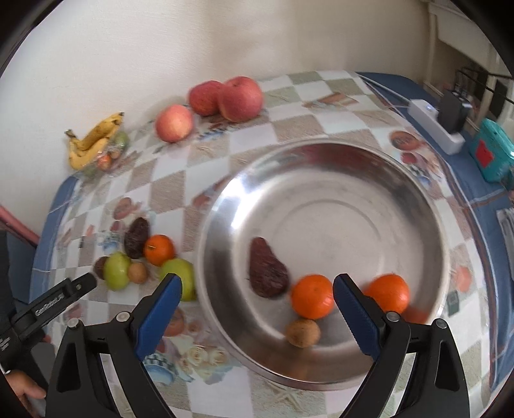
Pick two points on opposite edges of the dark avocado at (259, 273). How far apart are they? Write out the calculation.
Actual size: about 3.0 cm
Edges: (249, 281), (277, 259)
Size in the image = sqrt((277 - 249)^2 + (281 - 259)^2) = 36 px
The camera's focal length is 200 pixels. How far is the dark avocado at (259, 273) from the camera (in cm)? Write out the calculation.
Distance from the camera = focal length * actual size / size in the image = 200 * 3.0 / 36 = 16.7 cm
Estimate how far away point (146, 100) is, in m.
0.379
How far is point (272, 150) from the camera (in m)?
0.205
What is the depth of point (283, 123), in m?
0.272
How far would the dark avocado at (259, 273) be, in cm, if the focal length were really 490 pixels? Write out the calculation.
Distance from the camera = focal length * actual size / size in the image = 490 * 3.0 / 36 = 40.8 cm
